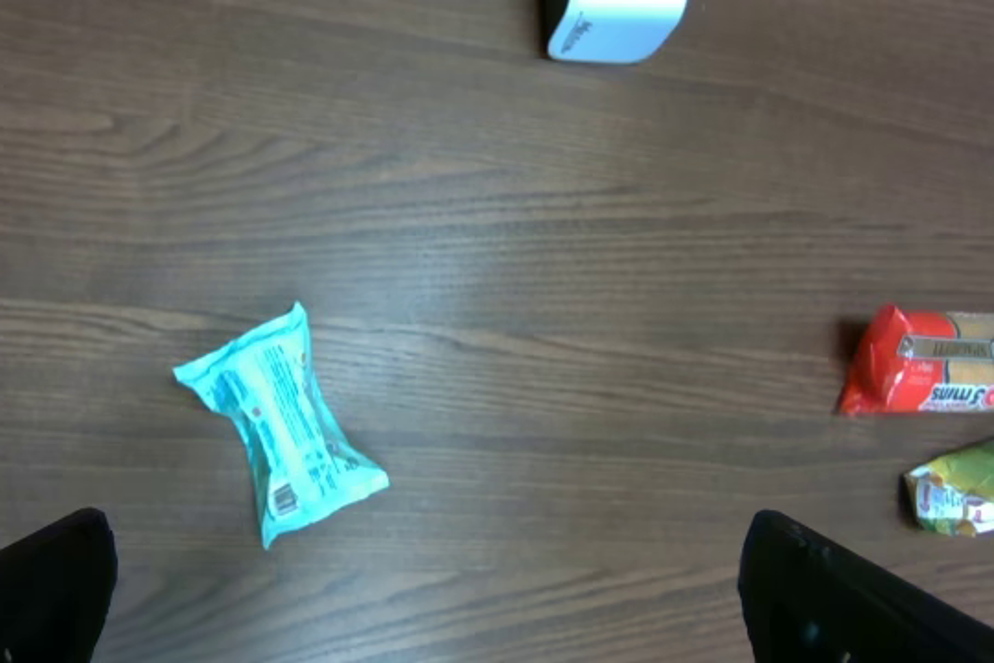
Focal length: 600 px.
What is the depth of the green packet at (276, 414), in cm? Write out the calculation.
Real size: about 12.0 cm
Edge pixels: (237, 338), (329, 515)
Size in the image = sqrt((329 - 237)^2 + (515 - 338)^2) = 199 px
Depth = focal length * real size / size in the image = 600 * 12.0 / 199 = 36.2 cm
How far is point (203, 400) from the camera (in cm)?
34.8
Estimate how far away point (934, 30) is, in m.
0.541
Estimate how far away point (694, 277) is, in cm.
46.1
